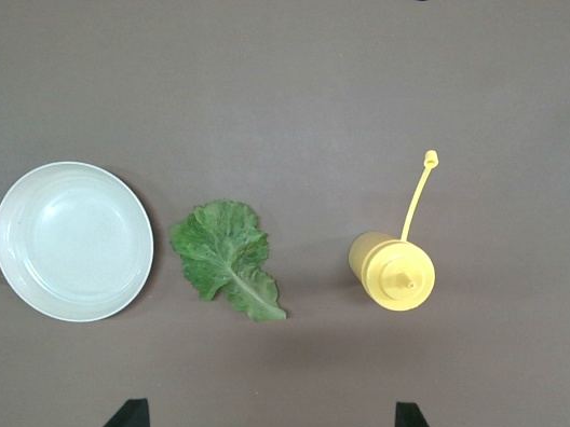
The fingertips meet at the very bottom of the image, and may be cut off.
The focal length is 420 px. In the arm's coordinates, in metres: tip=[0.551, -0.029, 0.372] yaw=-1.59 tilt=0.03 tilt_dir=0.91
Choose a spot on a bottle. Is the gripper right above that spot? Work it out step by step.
Bottle: at (390, 273)
Spot straight below the gripper: (299, 278)
Error right in the image ~ 0.082 m
Error up in the image ~ 0.028 m
Image right, in the arm's axes = (cos(yaw), sin(yaw)) = (cos(-1.59), sin(-1.59)) = (-0.019, -1.000)
Image up, in the arm's axes = (-sin(yaw), cos(yaw)) = (1.000, -0.019)
Move = error right * image right + error up * image up = 0.082 * (-0.019, -1.000) + 0.028 * (1.000, -0.019) = (0.026, -0.083) m
New position = tip + move = (0.551, -0.029) + (0.026, -0.083) = (0.577, -0.112) m
Distance to move = sqrt(0.026**2 + (-0.083)**2) = 0.087 m
Lined up (within 0.02 m)? 0.087 >= 0.02, so no
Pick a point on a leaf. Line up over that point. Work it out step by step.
Leaf: at (227, 260)
Spot straight below the gripper: (299, 278)
Error right in the image ~ -0.089 m
Error up in the image ~ 0.026 m
Image right, in the arm's axes = (cos(yaw), sin(yaw)) = (cos(-1.59), sin(-1.59)) = (-0.019, -1.000)
Image up, in the arm's axes = (-sin(yaw), cos(yaw)) = (1.000, -0.019)
Move = error right * image right + error up * image up = -0.089 * (-0.019, -1.000) + 0.026 * (1.000, -0.019) = (0.028, 0.089) m
New position = tip + move = (0.551, -0.029) + (0.028, 0.089) = (0.579, 0.060) m
Distance to move = sqrt(0.028**2 + 0.089**2) = 0.093 m
Lined up already (within 0.02 m)? 0.093 >= 0.02, so no
